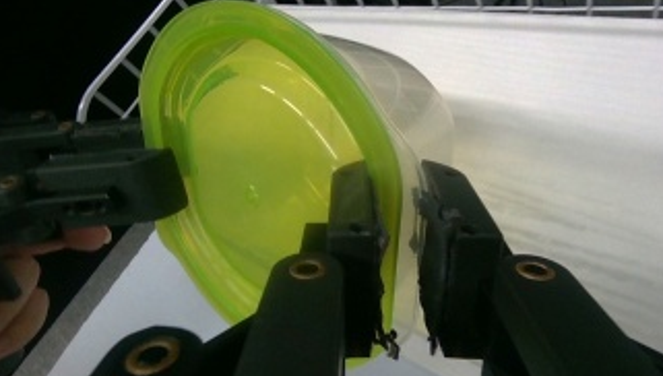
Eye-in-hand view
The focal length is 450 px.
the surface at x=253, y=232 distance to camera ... 15 centimeters
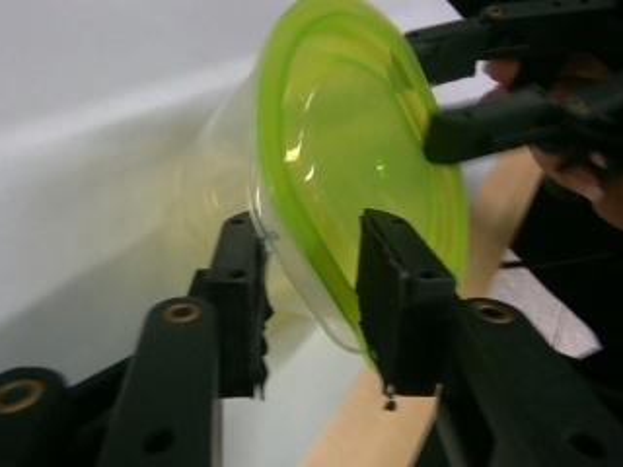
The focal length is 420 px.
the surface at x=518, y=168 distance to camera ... 41 centimeters
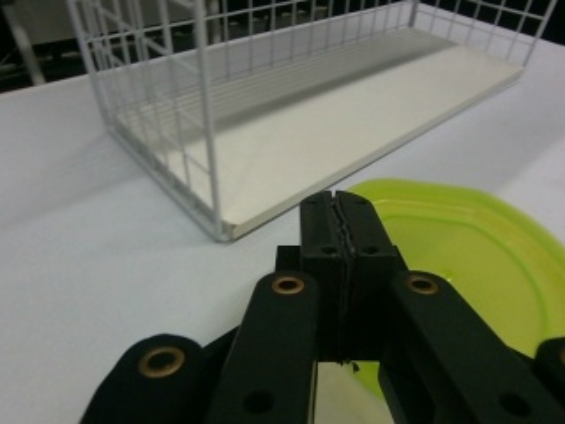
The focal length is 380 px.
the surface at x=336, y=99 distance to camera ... 33 centimeters
